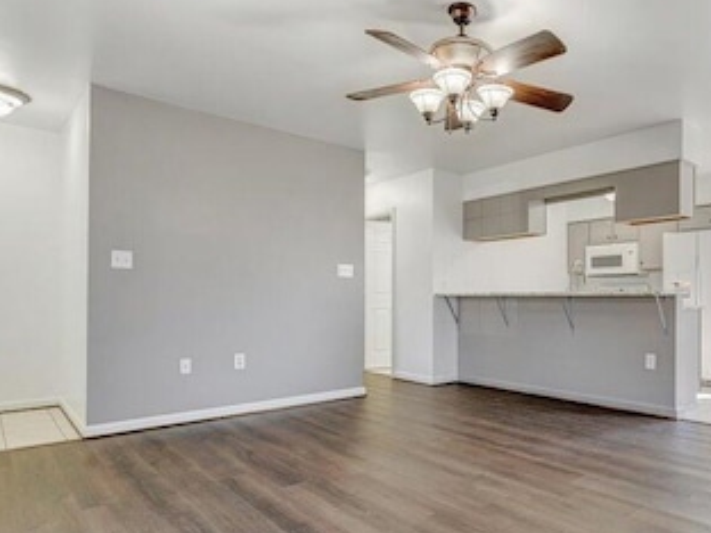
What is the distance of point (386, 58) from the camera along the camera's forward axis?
3.46m

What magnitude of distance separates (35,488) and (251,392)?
1849mm

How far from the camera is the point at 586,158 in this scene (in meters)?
4.94

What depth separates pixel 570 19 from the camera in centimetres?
279

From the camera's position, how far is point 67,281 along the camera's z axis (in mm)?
5263

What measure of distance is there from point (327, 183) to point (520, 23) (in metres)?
2.77

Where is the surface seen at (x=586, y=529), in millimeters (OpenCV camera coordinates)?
(975, 1105, 2087)

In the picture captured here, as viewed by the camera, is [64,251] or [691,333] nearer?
[691,333]

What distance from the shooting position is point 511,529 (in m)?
2.15

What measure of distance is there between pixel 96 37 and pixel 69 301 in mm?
2373

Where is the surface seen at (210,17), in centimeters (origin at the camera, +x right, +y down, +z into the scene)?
(-68, -127, 319)

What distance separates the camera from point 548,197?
17.7 ft

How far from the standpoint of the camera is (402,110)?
437 cm

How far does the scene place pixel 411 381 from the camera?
6.20 m

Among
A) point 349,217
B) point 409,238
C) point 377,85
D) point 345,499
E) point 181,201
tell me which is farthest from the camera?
point 409,238

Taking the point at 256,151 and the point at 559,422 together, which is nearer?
the point at 559,422

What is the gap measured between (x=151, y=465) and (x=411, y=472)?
4.98 feet

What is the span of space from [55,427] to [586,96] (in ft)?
15.3

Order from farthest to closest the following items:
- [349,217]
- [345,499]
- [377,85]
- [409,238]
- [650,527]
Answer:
[409,238] → [349,217] → [377,85] → [345,499] → [650,527]

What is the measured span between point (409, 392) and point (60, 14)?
12.9 ft

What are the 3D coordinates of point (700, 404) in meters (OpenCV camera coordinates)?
(3.12, 1.24, 4.35)

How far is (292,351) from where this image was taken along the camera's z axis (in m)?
5.09

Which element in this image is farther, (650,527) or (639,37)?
(639,37)
